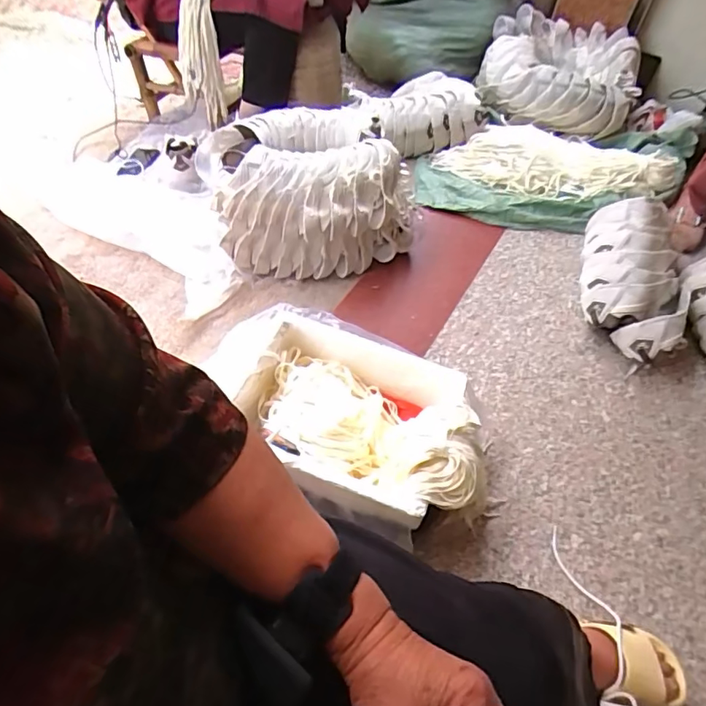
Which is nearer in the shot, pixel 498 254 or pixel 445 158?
pixel 498 254

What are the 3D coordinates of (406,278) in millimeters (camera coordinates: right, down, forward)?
(121, -168, 1185)

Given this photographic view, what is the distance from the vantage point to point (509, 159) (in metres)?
1.395

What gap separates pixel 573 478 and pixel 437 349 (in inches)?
13.74

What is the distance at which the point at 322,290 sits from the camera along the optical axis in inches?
47.16

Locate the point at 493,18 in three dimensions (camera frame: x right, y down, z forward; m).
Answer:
(0.425, -1.011, 1.591)

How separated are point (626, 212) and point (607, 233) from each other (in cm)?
5.7

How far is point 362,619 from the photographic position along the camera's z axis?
1.067 feet

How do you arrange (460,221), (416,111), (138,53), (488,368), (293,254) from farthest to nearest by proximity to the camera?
(138,53), (416,111), (460,221), (293,254), (488,368)

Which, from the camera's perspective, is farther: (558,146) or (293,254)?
(558,146)

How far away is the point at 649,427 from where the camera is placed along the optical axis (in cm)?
99.4

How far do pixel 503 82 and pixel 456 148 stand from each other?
0.232m

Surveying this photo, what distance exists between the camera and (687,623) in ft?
2.609

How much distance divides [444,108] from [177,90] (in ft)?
2.890

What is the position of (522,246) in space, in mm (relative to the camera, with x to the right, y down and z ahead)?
(411, -257, 1274)

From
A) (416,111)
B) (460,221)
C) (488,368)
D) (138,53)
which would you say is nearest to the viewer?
(488,368)

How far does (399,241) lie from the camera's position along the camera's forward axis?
125.7 centimetres

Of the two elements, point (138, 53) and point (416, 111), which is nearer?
point (416, 111)

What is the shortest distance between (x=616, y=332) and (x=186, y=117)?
151.6 centimetres

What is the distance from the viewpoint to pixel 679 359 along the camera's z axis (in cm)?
107.6

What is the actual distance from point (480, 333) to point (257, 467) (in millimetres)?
846

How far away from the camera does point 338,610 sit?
0.324 meters

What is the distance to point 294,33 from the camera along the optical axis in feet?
4.500
